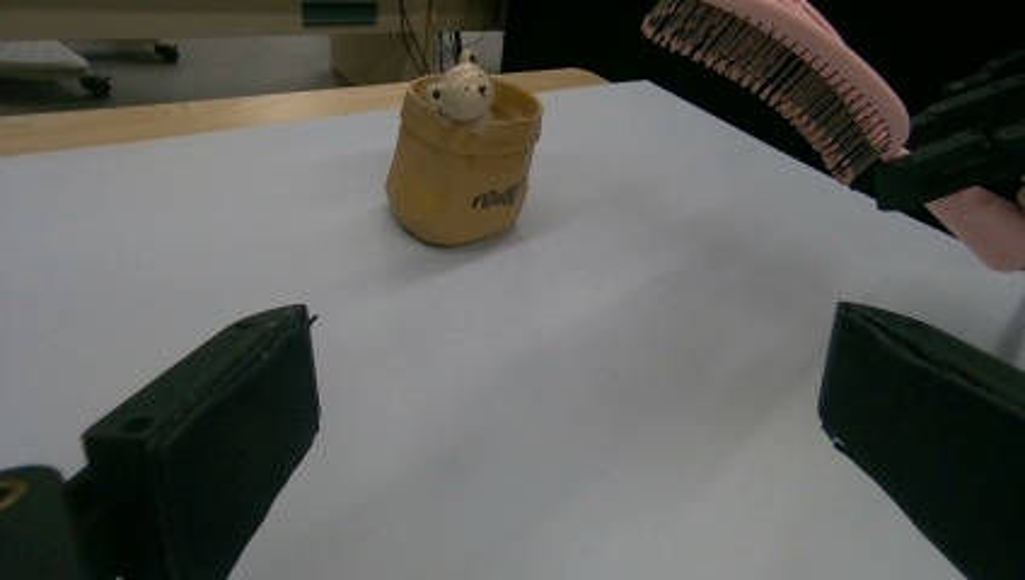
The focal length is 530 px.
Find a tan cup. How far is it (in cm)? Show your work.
Pixel: (458, 175)
Edge pixels: (398, 147), (528, 174)
Span in the image = √((528 - 398)² + (174 - 147)²) = 133 px
True span ≈ 7.5 cm
Depth = focal length × true span / span in the image = 530 × 7.5 / 133 = 29.9 cm
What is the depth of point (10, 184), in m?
0.28
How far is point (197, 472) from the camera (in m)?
0.06
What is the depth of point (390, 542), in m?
0.18
